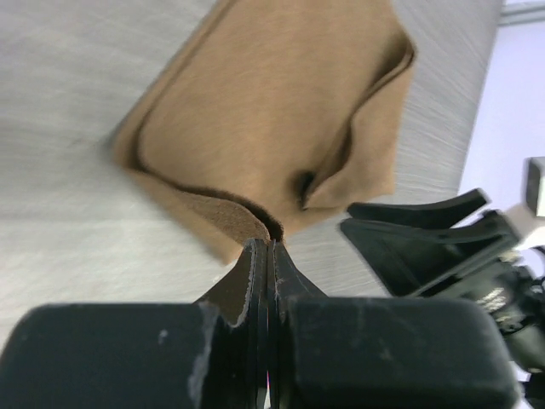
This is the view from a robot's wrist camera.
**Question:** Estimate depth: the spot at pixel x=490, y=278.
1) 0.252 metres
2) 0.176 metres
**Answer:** 1) 0.252 metres

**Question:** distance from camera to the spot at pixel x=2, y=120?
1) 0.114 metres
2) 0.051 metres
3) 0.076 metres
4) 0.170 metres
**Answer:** 4) 0.170 metres

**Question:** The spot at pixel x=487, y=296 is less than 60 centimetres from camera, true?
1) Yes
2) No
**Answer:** 1) Yes

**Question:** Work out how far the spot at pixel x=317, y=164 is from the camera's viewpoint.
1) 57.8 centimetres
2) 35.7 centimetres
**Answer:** 2) 35.7 centimetres

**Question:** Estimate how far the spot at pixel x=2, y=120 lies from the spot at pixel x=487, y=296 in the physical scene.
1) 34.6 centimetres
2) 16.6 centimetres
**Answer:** 1) 34.6 centimetres

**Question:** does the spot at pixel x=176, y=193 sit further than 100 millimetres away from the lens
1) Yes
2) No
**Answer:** 1) Yes

